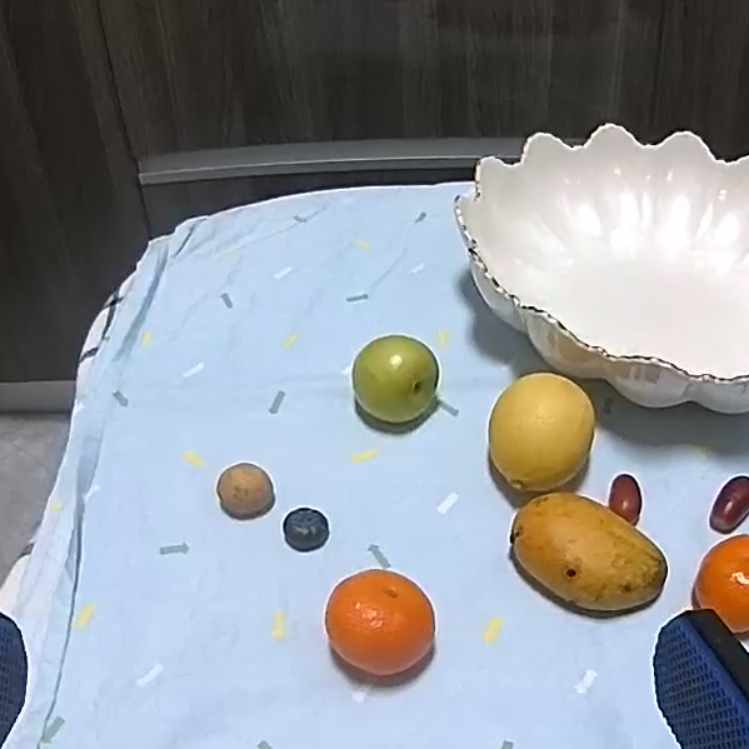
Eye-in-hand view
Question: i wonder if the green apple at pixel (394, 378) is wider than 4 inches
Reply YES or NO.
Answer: NO

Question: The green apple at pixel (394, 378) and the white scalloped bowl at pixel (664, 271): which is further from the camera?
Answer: The white scalloped bowl

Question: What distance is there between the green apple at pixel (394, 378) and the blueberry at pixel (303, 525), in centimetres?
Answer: Around 9.5 centimetres

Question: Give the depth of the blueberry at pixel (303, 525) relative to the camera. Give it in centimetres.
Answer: Around 37.3 centimetres

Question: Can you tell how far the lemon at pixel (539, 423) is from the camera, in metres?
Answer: Around 0.368 metres

